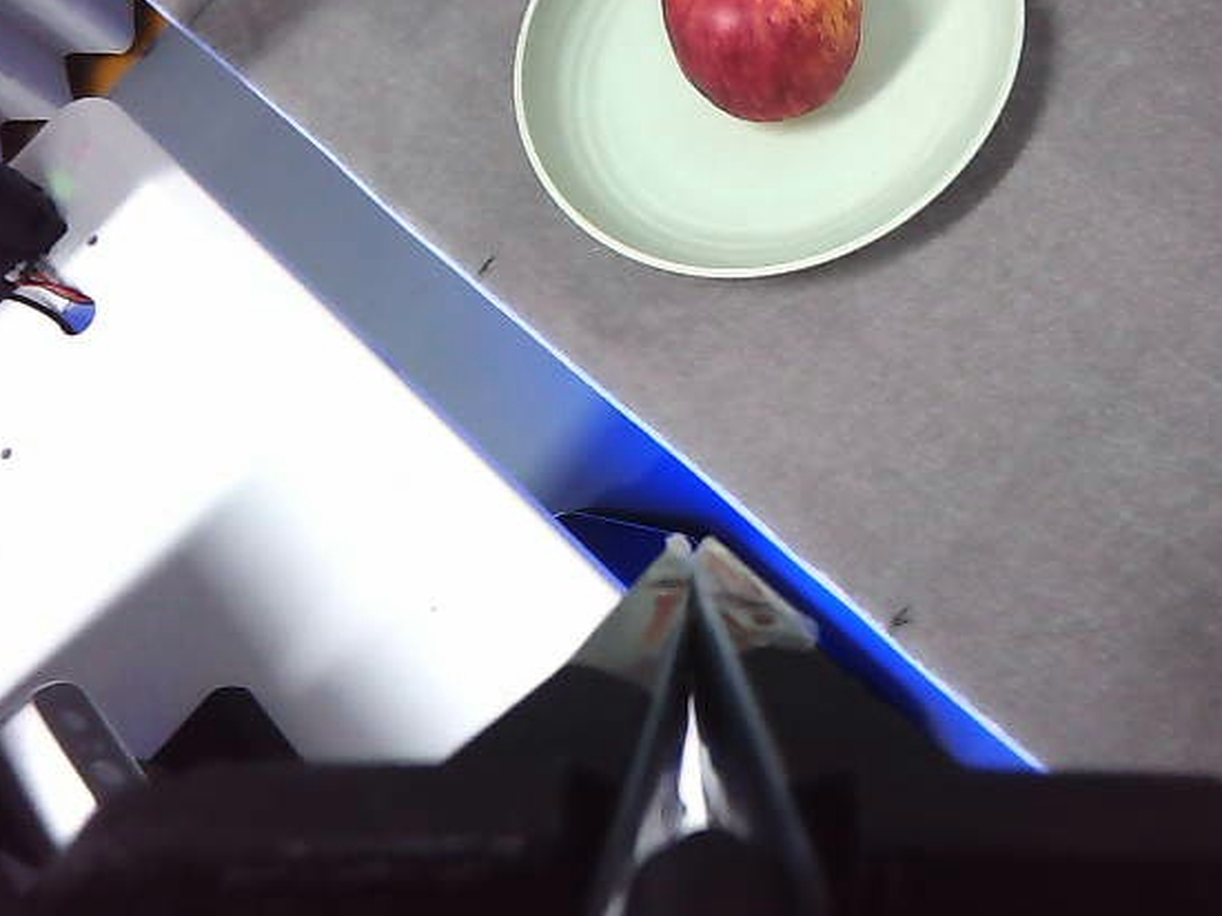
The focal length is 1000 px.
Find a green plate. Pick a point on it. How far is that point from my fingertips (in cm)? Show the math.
Where the fingertips would meet: at (693, 573), depth: about 13.4 cm
Green plate: at (693, 189), depth: about 40.3 cm
Forward = object depth - fingertip depth = 40.3 - 13.4 = 26.9 cm
Right of the fingertips: about 0.0 cm
Down from the fingertips: about -10.3 cm
Distance = sqrt(forward^2 + right^2 + down^2) = sqrt(26.9^2 + 0.0^2 + (-10.3)^2) = 28.8 cm
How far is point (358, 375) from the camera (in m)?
0.417
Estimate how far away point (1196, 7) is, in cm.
37.5
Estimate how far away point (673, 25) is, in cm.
36.8
